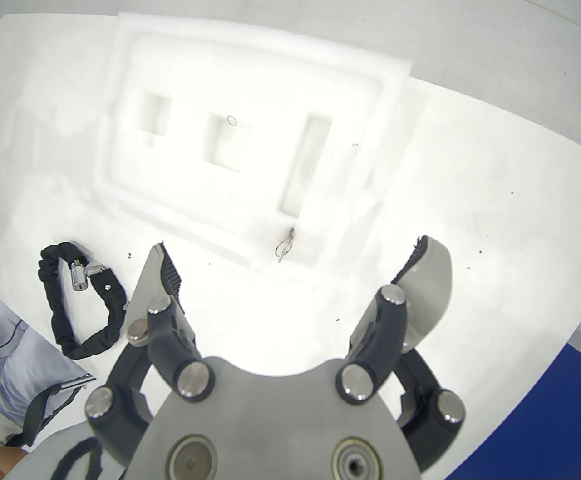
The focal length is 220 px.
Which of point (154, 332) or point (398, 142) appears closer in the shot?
point (154, 332)

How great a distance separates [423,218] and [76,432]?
0.755 metres

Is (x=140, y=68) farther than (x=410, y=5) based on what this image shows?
No

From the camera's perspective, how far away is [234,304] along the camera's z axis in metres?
0.289

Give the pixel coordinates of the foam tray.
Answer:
(254, 59)

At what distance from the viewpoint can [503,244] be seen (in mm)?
201

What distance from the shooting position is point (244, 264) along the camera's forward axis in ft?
0.904

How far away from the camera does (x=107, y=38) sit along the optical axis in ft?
0.887

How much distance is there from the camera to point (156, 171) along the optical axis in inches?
9.59

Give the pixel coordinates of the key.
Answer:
(285,246)

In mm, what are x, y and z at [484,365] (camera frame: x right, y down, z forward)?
(228, 149, 221)

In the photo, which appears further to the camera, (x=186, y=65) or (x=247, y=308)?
(x=247, y=308)

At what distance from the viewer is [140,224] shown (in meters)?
0.305

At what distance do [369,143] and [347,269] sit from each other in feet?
0.437

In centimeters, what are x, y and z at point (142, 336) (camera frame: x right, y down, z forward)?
(-5.4, 4.0, 8.1)

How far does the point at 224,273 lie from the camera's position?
0.285 meters

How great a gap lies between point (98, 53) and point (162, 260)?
1.229 ft

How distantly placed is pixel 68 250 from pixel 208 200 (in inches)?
10.88

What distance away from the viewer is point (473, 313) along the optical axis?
8.55 inches
